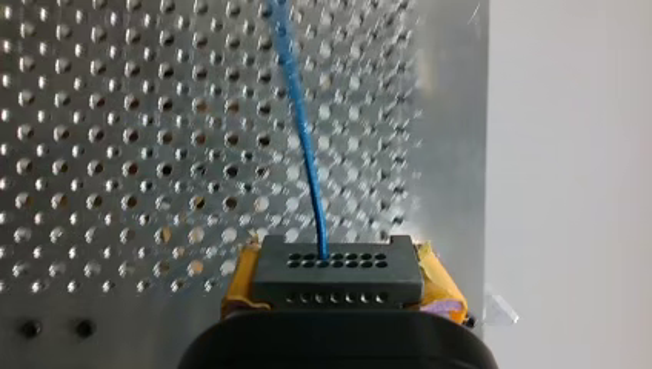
Depth reading at the spot at (422, 43)?
A) 132.5 cm
B) 15.1 cm
C) 64.3 cm
D) 31.2 cm
Answer: D)
The spot at (37, 345) is how far from the spot at (103, 196)?
A) 6.8 cm
B) 9.6 cm
C) 4.8 cm
Answer: B)
The spot at (119, 42) — depth?
A) 61.7 cm
B) 28.4 cm
C) 13.1 cm
Answer: B)
Estimate the camera's range to the spot at (60, 268).
A) 14.9 cm
B) 27.8 cm
Answer: B)
In this picture, how far from the camera is the spot at (331, 120)?
A) 30.2 cm
B) 50.1 cm
Answer: A)
Checking: how far is the spot at (37, 345) from my camera right now?
A) 42.3 cm
B) 17.9 cm
C) 65.0 cm
D) 27.5 cm
Answer: D)
In this image, is the spot at (103, 196) over 60 cm away from the camera?
A) Yes
B) No
Answer: B)
How far off is the spot at (123, 169) from whoever took this picture?
A) 19.1 cm
B) 28.4 cm
Answer: B)
